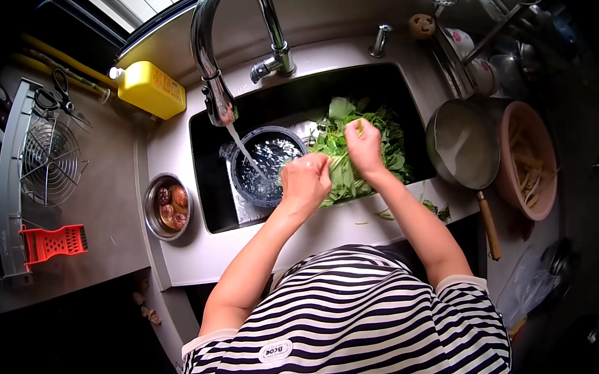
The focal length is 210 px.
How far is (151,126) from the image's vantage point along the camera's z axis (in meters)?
0.530

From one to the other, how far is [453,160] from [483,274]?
37.0 cm

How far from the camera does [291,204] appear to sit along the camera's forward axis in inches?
12.50

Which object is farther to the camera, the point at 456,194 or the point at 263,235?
the point at 456,194

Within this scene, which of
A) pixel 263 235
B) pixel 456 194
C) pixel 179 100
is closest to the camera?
pixel 263 235

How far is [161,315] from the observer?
17.67 inches

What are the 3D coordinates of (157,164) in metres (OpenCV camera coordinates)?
(-0.431, -0.077, 0.543)

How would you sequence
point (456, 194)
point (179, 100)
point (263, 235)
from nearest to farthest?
1. point (263, 235)
2. point (456, 194)
3. point (179, 100)

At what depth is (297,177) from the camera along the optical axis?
314 millimetres

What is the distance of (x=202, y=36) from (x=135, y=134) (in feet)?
1.626

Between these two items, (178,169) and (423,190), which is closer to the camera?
(423,190)

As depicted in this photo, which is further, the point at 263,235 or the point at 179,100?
the point at 179,100

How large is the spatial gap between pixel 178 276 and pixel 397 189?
0.599 meters

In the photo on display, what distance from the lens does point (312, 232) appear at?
479 millimetres

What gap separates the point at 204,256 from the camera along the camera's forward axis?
50.1 centimetres

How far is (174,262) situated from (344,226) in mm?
478

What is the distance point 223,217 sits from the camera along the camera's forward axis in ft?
2.223

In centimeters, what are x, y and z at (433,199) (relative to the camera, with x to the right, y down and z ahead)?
(32.7, 2.5, 44.4)

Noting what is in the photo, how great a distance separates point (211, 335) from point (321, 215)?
34.2 centimetres

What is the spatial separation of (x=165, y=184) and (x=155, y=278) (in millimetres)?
273

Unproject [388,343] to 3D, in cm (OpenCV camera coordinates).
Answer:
(8.7, 14.9, 15.2)

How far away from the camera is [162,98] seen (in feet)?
1.452

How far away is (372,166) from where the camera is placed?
13.40 inches
